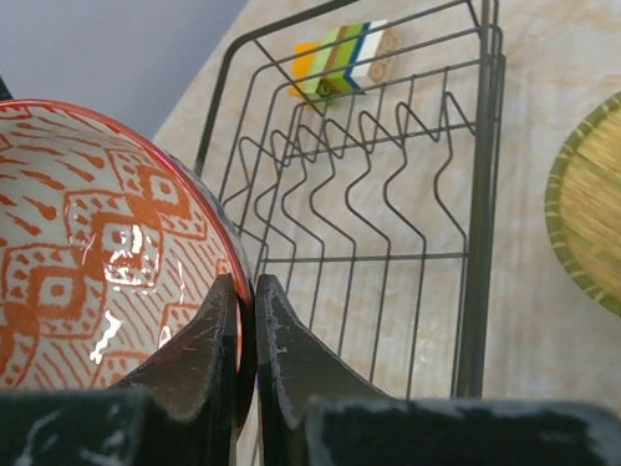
I want to know how far the spot at pixel column 566, row 386 is from the camera. (Unit: inches)
13.5
does the spot at pixel column 410, row 161 sit closer to the lens than the spot at pixel column 280, row 138 does
yes
Is it the spot at pixel column 24, row 66 or the spot at pixel column 454, row 46 that's farther from the camera?
spot at pixel column 24, row 66
Using depth, how far is the spot at pixel column 454, row 46 from the spot at pixel column 410, row 161? (Unit: inches)
4.7
Is the separation between the spot at pixel column 604, row 46 and the camera under 30 in?
yes
Tell me the distance from the viewpoint to the spot at pixel column 138, row 222. (Unit: inches)
6.2
Based on this photo, what's the distance between the spot at pixel column 24, row 66 and the spot at pixel column 280, row 138? (Unit: inches)
14.2
